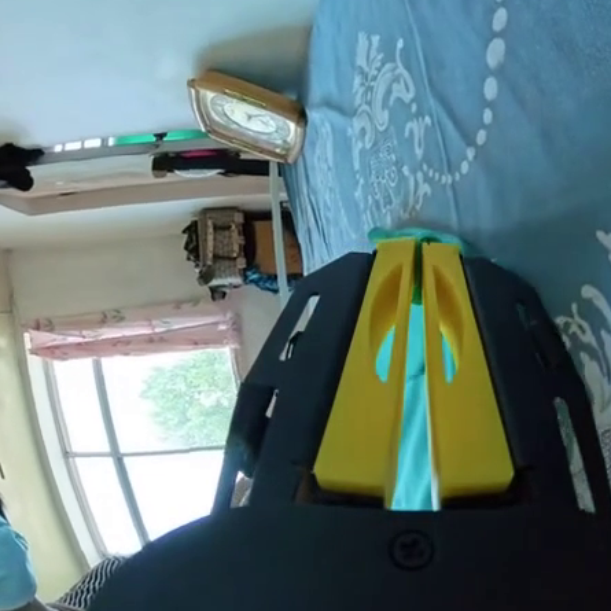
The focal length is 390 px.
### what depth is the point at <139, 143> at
1.82 meters

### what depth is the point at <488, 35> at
0.22 meters

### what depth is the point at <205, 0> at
0.84 meters

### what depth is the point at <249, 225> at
3.58 meters

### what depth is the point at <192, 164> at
1.89 meters

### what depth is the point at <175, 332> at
4.39 meters

